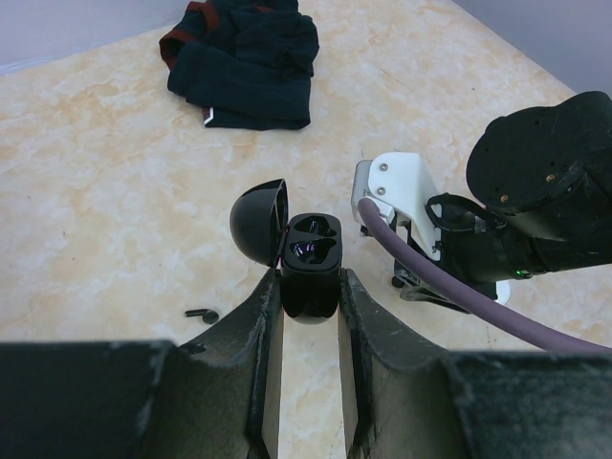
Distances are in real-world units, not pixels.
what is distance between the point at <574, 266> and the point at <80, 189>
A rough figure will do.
Approximately 46 centimeters

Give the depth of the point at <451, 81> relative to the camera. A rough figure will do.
Approximately 59 centimeters

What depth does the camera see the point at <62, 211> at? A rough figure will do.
Approximately 39 centimeters

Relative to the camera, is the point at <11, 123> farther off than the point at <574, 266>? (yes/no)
Yes

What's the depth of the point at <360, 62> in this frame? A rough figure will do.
Approximately 58 centimeters

